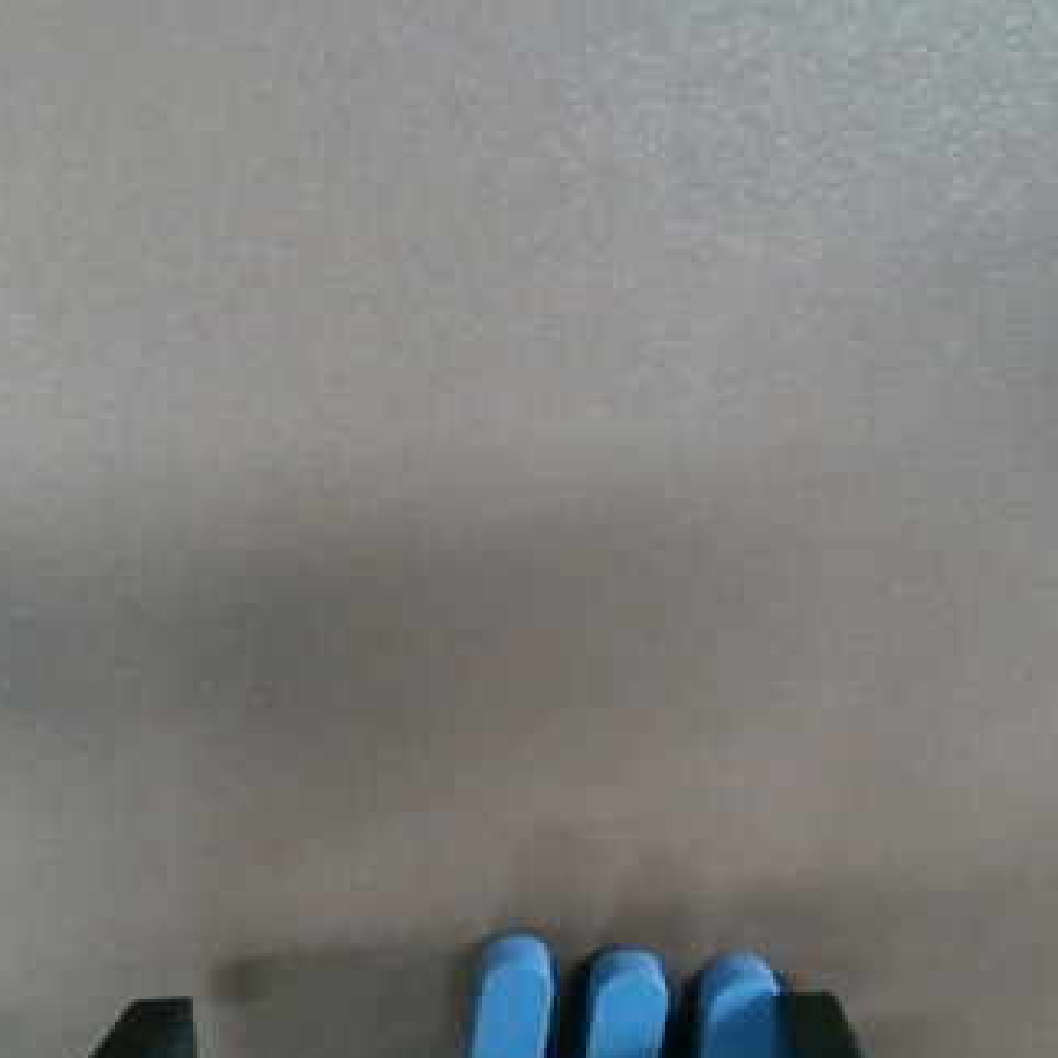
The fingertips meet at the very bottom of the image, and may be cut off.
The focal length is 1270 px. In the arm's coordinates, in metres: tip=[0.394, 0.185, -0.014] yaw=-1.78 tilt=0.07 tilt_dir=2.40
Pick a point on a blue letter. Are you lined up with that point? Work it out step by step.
Blue letter: pixel (623, 1049)
Where the gripper would land: (483, 1043)
Gap right in the picture ~ 0.018 m
Gap up in the picture ~ 0.007 m
Picture right, in the arm's axes = (cos(yaw), sin(yaw)) = (cos(-1.78), sin(-1.78)) = (-0.208, -0.978)
Picture up, in the arm's axes = (-sin(yaw), cos(yaw)) = (0.978, -0.208)
Move = gap right * picture right + gap up * picture up = 0.018 * (-0.208, -0.978) + 0.007 * (0.978, -0.208) = (0.003, -0.019) m
Goal = tip + move = (0.394, 0.185) + (0.003, -0.019) = (0.397, 0.166) m
Distance to move = sqrt(0.003**2 + (-0.019)**2) = 0.019 m
Lined up (within 0.02 m)? 0.019 < 0.02, so yes
